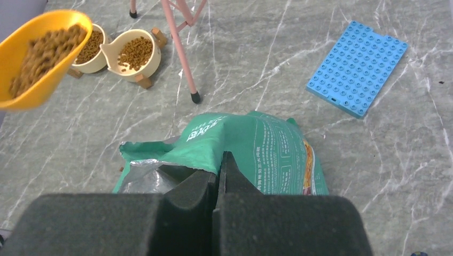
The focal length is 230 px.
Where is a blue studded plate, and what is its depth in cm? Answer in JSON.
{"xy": [346, 82], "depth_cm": 48.2}
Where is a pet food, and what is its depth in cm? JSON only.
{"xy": [49, 49], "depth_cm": 21.2}
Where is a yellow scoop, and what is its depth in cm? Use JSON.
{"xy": [60, 18], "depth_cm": 22.0}
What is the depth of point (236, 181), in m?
0.093
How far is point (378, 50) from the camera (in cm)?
48.8
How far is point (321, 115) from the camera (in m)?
0.492
